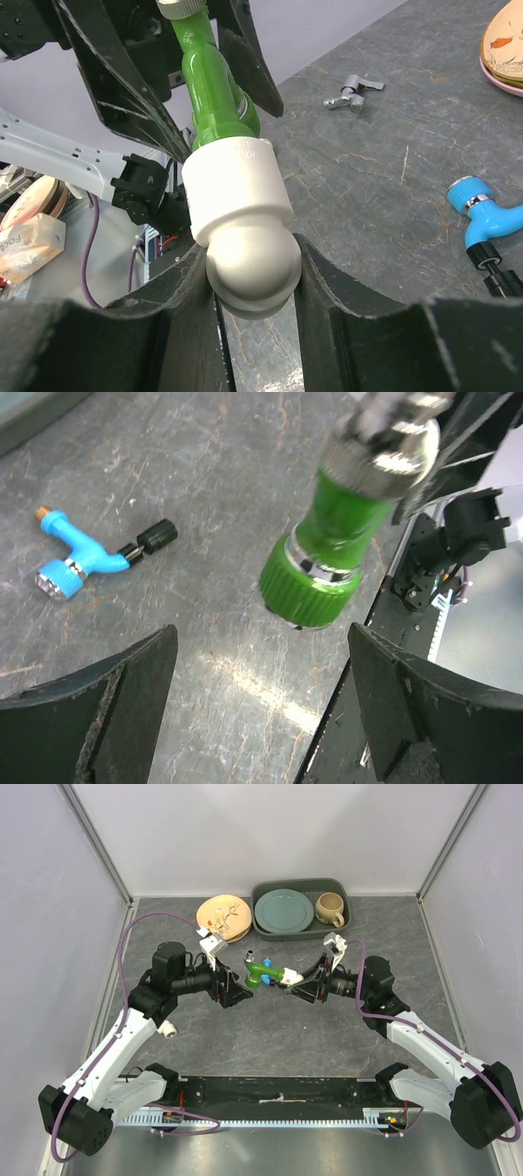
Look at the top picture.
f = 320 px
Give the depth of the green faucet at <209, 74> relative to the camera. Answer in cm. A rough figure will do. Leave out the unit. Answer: 14
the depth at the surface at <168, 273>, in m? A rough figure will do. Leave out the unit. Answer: 0.10
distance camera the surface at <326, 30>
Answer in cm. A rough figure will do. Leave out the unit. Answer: 72
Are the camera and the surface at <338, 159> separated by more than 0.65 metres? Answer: No.
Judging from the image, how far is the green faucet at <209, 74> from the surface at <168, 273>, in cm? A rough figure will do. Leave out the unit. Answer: 9
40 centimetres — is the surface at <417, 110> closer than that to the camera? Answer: No.
